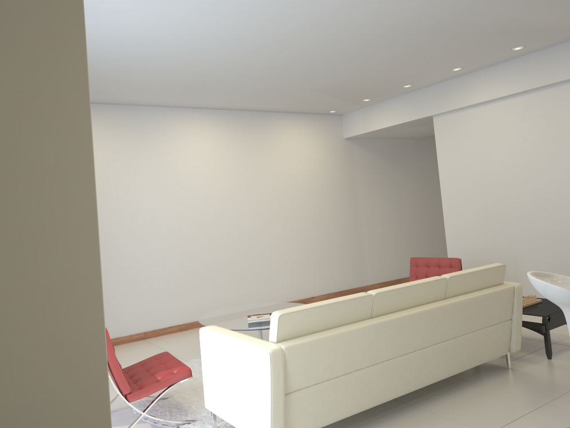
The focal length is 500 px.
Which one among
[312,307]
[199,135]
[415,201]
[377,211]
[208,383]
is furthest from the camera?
[415,201]

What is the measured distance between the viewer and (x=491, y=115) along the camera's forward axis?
6.67 metres

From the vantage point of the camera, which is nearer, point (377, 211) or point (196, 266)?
point (196, 266)

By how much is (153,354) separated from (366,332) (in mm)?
3477

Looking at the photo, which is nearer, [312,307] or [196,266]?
[312,307]

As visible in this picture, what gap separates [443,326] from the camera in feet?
12.5

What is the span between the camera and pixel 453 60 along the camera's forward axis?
606cm

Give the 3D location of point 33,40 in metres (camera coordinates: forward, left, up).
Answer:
(0.90, 0.46, 0.32)

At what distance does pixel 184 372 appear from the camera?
387 centimetres

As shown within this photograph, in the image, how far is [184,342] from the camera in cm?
645

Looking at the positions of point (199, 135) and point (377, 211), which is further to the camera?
point (377, 211)

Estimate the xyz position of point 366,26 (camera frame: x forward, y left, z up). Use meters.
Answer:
(4.65, -0.77, 1.76)

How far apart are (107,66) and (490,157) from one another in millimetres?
4944

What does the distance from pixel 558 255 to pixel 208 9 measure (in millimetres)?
4957

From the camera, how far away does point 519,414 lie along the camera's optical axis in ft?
11.6

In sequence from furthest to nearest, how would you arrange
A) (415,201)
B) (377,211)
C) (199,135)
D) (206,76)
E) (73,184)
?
1. (415,201)
2. (377,211)
3. (199,135)
4. (206,76)
5. (73,184)

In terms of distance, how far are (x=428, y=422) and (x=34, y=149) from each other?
3.38 meters

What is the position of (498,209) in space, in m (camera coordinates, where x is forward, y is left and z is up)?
(6.71, -2.84, 0.06)

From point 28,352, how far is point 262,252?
279 inches

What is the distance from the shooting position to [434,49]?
555 cm

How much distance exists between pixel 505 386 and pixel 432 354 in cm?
78

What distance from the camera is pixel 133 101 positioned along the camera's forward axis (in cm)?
673

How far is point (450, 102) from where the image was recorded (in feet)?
23.2
